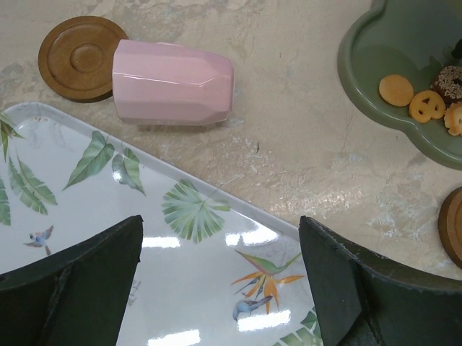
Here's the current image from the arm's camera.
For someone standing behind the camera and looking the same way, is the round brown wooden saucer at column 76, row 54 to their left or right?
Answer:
left
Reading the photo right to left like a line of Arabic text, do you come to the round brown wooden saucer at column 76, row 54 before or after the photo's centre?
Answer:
after
